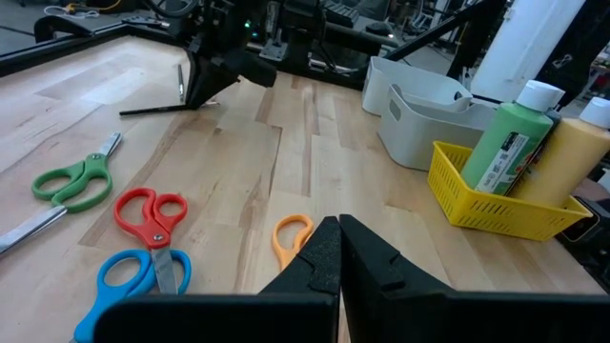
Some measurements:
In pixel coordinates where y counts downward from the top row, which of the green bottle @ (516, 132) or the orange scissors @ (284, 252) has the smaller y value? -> The green bottle.
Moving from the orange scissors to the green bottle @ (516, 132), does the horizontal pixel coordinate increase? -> Yes.
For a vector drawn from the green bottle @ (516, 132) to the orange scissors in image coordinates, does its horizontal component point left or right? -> Left.
